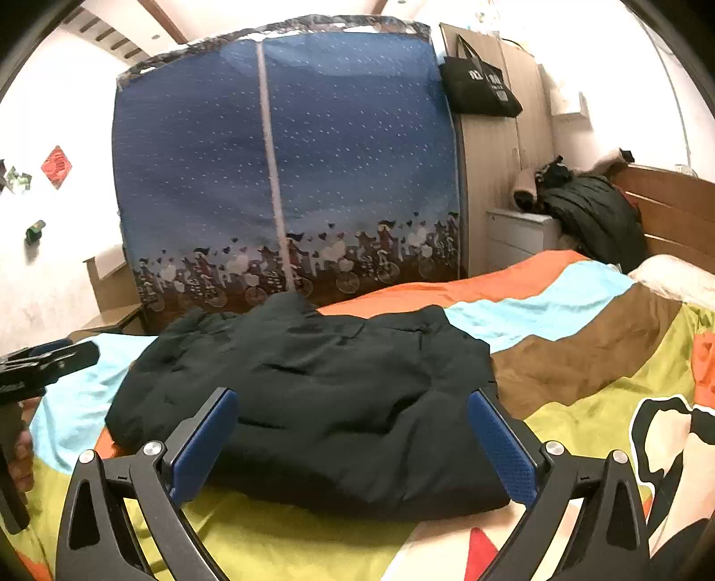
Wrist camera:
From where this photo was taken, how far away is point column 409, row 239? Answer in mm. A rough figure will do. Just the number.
1089
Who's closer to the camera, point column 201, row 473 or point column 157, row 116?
point column 201, row 473
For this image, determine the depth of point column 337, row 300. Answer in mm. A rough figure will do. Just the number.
1114
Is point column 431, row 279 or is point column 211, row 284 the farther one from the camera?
point column 431, row 279
